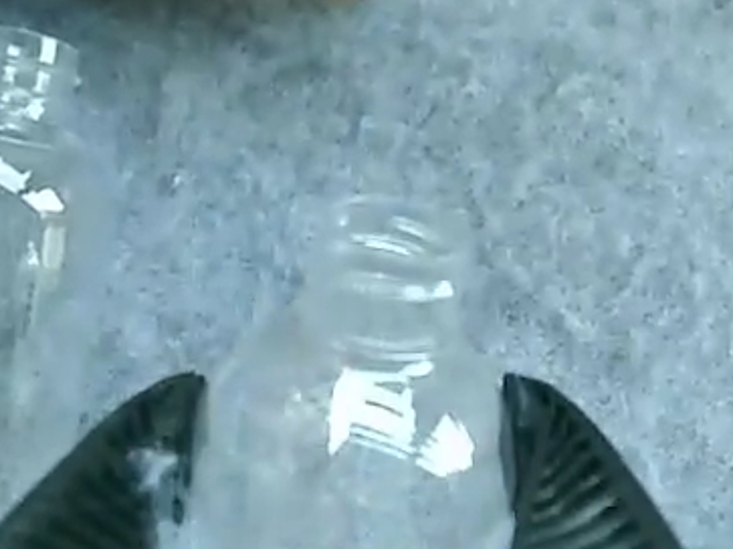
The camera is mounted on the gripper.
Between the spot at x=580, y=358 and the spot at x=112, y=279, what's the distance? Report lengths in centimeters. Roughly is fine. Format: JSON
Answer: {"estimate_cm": 11}
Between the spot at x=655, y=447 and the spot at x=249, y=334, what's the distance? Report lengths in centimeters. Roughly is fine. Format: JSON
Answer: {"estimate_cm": 10}
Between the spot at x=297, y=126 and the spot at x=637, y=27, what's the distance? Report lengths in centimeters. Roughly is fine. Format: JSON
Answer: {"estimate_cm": 9}
